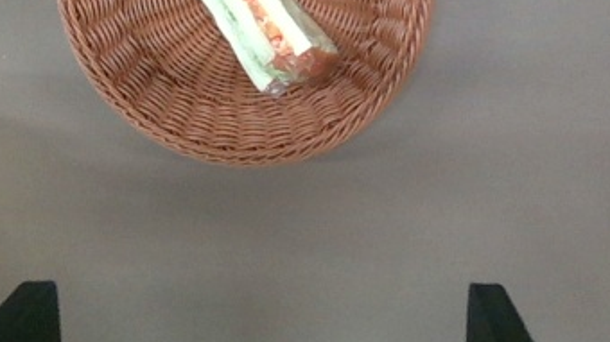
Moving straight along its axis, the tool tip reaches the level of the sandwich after 12.7 inches.
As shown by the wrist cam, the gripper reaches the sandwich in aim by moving up.
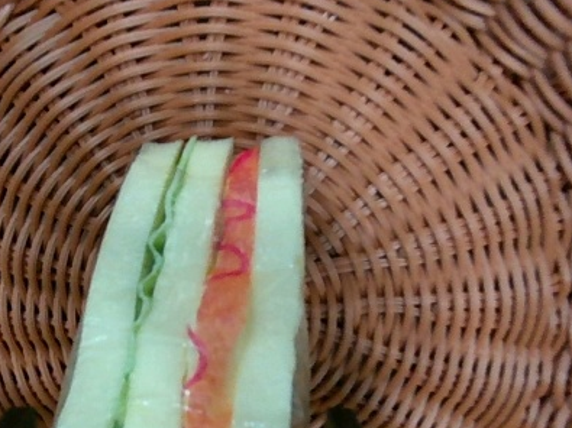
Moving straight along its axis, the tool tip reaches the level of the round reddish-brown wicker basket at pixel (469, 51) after 0.6 inches.
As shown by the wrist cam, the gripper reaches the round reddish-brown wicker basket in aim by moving up.
